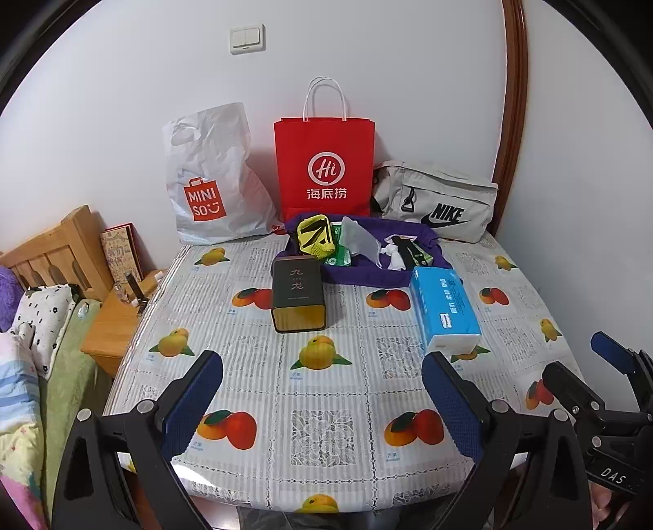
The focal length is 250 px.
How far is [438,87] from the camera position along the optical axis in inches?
19.45

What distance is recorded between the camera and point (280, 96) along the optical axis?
1.666ft

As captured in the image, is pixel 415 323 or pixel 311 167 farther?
pixel 311 167

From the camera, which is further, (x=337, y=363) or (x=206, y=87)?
(x=206, y=87)

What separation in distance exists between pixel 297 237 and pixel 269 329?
0.711ft

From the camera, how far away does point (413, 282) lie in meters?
0.44

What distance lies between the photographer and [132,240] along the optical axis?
689 millimetres

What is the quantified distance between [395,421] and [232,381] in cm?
23.1

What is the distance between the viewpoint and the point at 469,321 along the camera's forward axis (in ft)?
1.10

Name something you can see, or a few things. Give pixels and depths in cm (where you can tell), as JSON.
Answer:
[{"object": "dark tea tin", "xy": [297, 295], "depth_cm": 37.1}, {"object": "wooden nightstand", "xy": [114, 321], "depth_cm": 60.1}, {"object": "white Miniso bag", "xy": [208, 179], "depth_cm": 44.6}, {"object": "red paper bag", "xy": [324, 167], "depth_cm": 54.1}, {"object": "clear plastic bag", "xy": [361, 242]}, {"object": "grey Nike bag", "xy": [436, 201], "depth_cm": 55.7}]

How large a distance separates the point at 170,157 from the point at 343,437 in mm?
589

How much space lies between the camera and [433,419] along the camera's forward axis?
11.04 inches

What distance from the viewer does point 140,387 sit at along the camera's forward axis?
29.4cm

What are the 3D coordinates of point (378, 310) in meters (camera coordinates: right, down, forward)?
(0.100, 0.048, 0.435)

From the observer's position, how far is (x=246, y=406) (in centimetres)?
29.8

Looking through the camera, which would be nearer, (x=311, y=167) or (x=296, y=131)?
(x=296, y=131)

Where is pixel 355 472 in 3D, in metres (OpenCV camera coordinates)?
(0.039, 0.225, 0.234)

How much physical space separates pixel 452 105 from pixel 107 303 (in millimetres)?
1314
